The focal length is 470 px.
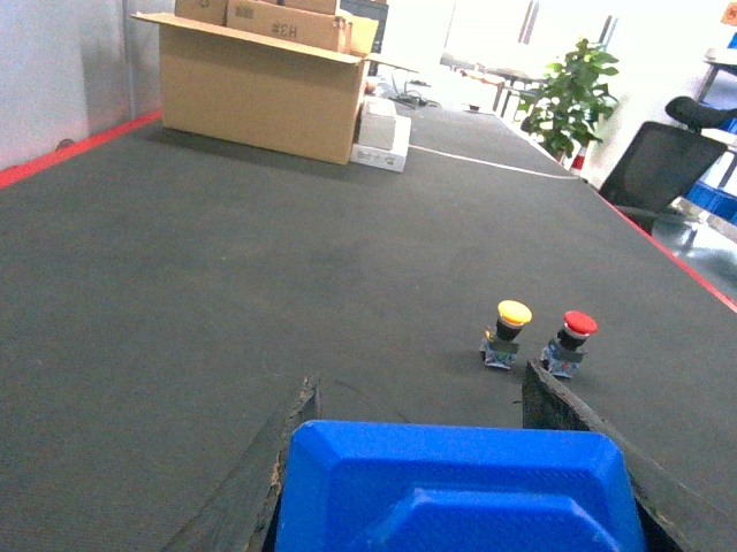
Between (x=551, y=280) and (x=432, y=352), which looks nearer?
(x=432, y=352)

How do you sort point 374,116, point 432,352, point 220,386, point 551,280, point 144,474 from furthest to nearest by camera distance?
point 374,116
point 551,280
point 432,352
point 220,386
point 144,474

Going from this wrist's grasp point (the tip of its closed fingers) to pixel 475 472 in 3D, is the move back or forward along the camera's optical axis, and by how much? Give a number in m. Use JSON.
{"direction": "back", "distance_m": 0.041}

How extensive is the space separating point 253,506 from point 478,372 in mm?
503

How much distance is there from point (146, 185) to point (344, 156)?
0.472 m

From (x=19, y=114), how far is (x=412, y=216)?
71.6 cm

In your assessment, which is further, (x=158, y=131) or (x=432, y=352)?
(x=158, y=131)

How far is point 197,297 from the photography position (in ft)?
1.865

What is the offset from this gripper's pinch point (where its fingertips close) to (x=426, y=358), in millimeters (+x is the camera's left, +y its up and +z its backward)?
(-47, -62, -450)

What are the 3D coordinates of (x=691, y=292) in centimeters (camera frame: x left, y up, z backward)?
(-60.9, -1.3, -90.4)

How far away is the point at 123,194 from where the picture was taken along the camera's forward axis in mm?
774

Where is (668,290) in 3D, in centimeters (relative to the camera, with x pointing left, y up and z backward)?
(-55.3, -0.8, -88.7)

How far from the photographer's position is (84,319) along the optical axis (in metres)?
0.498

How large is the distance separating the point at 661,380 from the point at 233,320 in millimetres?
552

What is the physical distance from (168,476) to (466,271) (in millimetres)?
547

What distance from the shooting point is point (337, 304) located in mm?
614

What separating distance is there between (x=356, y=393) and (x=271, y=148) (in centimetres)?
82.1

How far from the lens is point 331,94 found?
1060 millimetres

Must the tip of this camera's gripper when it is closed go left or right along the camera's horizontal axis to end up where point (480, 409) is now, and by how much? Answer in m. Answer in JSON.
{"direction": "right", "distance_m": 0.098}

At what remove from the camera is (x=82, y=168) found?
0.833 m

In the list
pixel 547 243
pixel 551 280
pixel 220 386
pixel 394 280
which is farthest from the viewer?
pixel 547 243

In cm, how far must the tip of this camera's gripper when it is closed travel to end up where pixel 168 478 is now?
33.9

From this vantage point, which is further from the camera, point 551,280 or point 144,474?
point 551,280

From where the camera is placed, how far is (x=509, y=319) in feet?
1.719

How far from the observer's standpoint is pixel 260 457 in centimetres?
7.1

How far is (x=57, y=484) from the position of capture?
0.341 m

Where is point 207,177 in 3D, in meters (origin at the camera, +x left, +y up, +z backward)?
(0.334, 0.213, -0.911)
